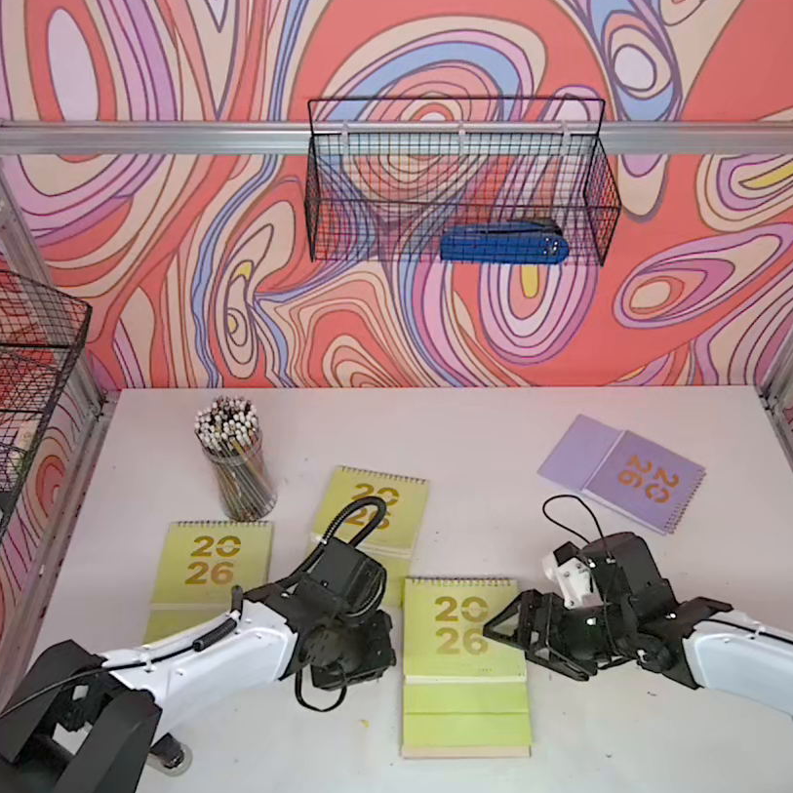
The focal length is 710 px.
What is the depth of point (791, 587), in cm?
99.1
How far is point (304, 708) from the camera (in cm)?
72.8
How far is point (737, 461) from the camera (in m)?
1.131
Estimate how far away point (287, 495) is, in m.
1.093
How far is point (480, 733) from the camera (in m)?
0.847
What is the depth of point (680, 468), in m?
1.113
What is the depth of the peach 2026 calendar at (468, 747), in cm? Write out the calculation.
Edges: (402, 747), (534, 747)
Real span ≈ 15.5 cm
Apparent span = 534 - 402 = 132 px
Depth = focal length * real span / apparent span = 710 * 15.5 / 132 = 83.4 cm
